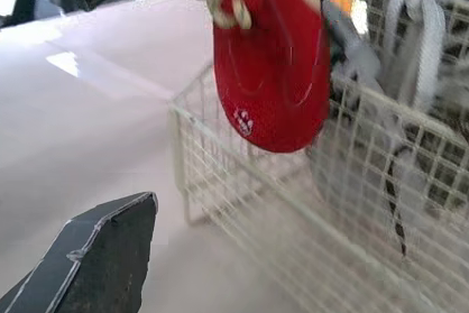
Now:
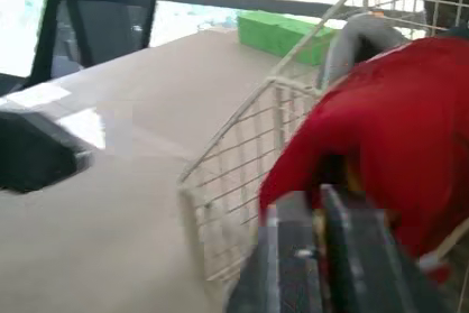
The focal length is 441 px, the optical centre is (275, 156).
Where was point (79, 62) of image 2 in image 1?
[59, 5]
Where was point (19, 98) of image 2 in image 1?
[11, 35]
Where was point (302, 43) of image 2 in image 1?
hidden
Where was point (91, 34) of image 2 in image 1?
out of view
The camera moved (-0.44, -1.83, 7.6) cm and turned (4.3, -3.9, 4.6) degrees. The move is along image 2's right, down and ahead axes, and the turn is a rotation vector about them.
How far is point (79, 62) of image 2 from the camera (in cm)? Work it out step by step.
Same point in image 1: (59, 5)
Lens distortion: small
Corrected for the turn = (59, 5) rotated by (-4.3, 3.9, -4.6) degrees = (90, 61)
Disparity in x = 90 - 79 = 11 px
Pixels from centre = 90 - 275 = -185 px
Depth = (focal length * move right - pixels from centre * move ahead) / disparity = (441 * (-0.44) - (-185) * 7.6) / 11 = (-194.04 - (-1406)) / 11 = 1211.96 / 11 = 110.2 cm
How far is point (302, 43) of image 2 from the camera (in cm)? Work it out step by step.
Same point in image 1: hidden, so can't triangulate
Depth ~ 21.9 cm
